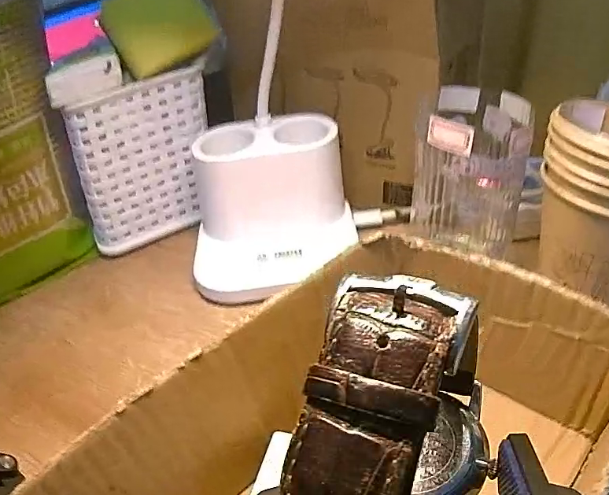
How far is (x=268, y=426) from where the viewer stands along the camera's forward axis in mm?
188

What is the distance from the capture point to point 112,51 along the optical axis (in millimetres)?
266

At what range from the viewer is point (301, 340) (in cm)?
19.1

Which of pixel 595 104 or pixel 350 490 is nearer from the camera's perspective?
pixel 350 490

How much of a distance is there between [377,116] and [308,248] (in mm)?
95

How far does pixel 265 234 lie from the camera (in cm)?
30.7

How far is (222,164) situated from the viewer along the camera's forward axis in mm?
280

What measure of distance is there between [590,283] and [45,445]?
292 mm

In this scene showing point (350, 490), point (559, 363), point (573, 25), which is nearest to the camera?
point (350, 490)

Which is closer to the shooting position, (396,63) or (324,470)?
(324,470)

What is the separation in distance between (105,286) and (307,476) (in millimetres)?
280

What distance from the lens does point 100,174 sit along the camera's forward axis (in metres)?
0.30

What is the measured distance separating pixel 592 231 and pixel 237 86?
0.26 m

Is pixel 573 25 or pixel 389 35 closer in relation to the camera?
pixel 389 35

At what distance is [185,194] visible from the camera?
0.34 m

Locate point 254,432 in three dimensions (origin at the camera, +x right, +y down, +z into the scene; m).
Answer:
(-0.022, 0.072, 0.183)

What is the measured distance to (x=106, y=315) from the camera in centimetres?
28.7

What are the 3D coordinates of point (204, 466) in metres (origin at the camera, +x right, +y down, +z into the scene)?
(-0.041, 0.080, 0.169)

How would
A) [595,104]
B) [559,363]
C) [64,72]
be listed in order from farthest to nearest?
[64,72]
[595,104]
[559,363]

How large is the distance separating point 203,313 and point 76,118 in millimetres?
146

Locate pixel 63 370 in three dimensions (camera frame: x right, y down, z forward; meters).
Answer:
(-0.145, 0.064, 0.255)

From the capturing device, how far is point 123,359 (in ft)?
0.84

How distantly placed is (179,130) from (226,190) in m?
0.06
